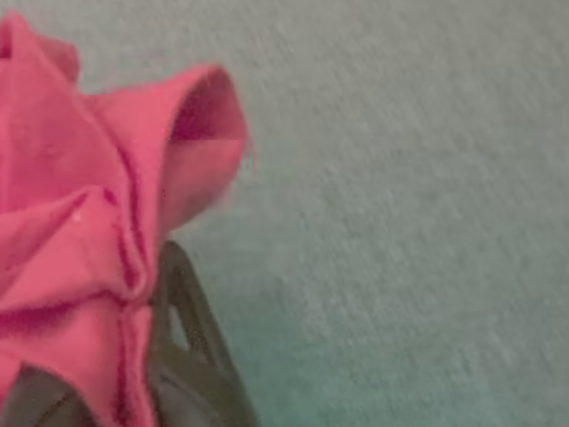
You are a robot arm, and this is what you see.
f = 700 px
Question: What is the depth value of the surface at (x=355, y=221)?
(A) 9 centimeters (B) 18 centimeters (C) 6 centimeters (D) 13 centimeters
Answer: B

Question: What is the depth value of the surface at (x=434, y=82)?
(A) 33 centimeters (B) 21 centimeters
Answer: B

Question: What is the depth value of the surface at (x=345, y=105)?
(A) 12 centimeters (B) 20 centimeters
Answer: B

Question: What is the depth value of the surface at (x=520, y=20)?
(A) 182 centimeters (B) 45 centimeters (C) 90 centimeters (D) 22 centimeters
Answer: D

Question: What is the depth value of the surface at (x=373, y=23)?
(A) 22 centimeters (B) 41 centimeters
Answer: A

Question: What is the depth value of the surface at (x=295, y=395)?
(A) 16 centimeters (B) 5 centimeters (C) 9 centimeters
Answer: A

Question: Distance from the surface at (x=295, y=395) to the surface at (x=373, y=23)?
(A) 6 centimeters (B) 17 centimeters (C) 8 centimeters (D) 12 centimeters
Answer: D

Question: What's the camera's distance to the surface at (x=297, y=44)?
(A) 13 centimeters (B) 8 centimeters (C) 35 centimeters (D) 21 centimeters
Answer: D

